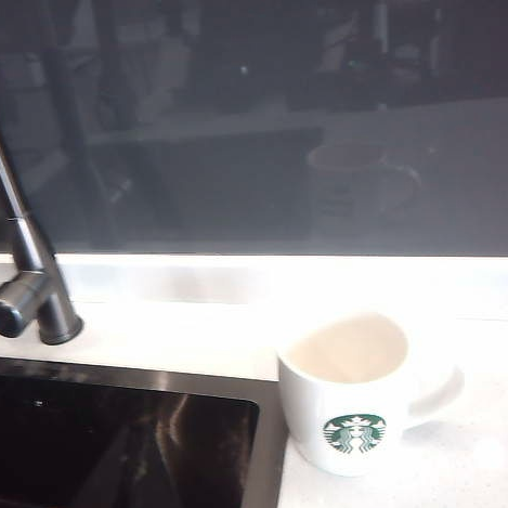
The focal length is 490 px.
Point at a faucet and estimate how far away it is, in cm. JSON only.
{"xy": [35, 292], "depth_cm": 46.4}
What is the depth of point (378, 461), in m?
0.333
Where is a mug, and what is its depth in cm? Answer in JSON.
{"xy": [338, 395], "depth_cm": 29.7}
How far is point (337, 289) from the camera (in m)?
0.478
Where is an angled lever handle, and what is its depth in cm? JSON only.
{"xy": [13, 303], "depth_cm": 43.8}
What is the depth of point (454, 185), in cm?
41.8
